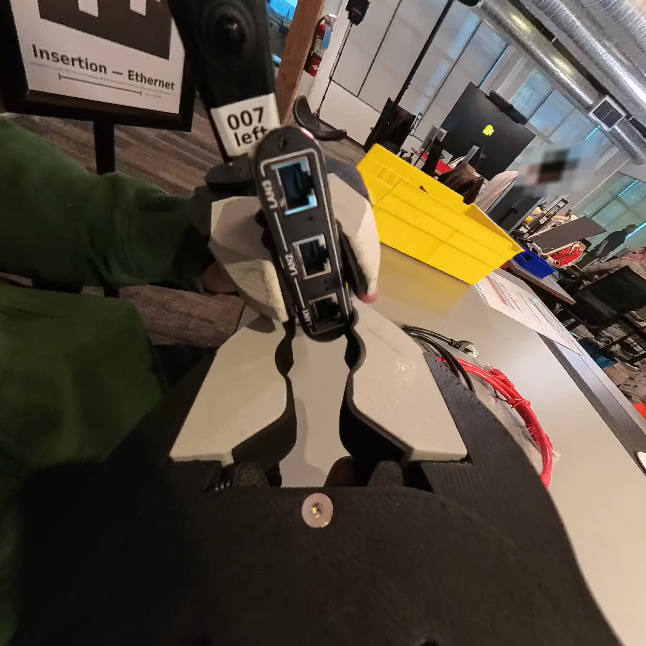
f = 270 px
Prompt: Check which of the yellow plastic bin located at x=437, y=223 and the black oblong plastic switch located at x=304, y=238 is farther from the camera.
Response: yellow plastic bin

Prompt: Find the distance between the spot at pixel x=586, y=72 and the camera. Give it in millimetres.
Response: 4444

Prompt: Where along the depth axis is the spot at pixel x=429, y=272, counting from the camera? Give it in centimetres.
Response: 50.2

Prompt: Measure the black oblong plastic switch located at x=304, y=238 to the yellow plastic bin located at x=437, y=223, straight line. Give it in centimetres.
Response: 42.9

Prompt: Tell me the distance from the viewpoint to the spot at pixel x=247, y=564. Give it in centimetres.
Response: 4.3

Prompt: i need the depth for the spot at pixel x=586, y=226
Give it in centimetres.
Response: 236.4

